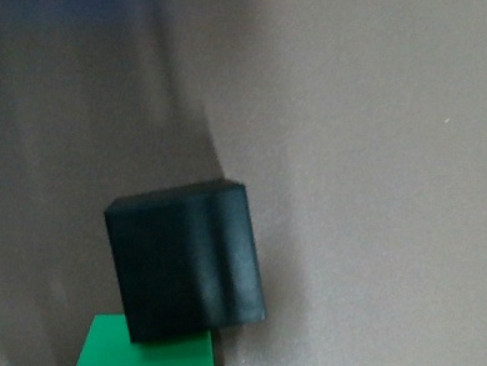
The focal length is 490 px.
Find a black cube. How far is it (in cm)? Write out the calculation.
Location: (181, 240)
Opposite edges: (118, 273), (254, 247)
Apparent size = √((254 - 118)² + (273 - 247)²) = 138 px
Real size ≈ 3.3 cm
Distance = focal length · real size / apparent size = 490 · 3.3 / 138 = 11.7 cm
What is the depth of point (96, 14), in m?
0.141
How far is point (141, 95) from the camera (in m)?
0.145
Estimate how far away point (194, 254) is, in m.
0.115
